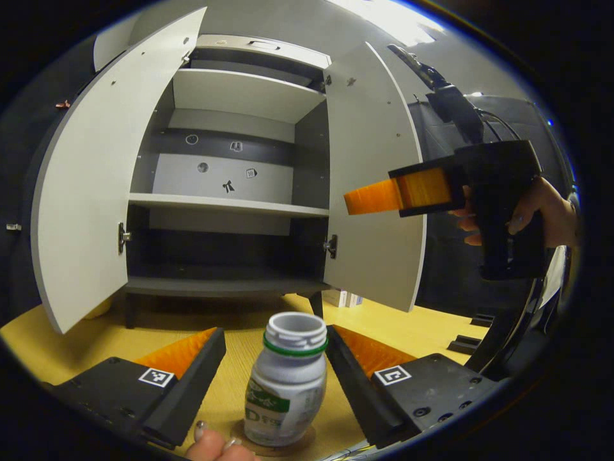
Check if the surface at (199,193) is closer to camera than the surface at (371,366). Return a boolean. -> false
Answer this for the image: the surface at (265,105) closer to the camera than the surface at (349,165)? Return a boolean. -> false
What is the Euclidean distance between the surface at (224,130) and the surface at (199,193)? -> about 276 mm
What depth would a depth sensor at the camera report for the surface at (122,114)? -> about 165 mm
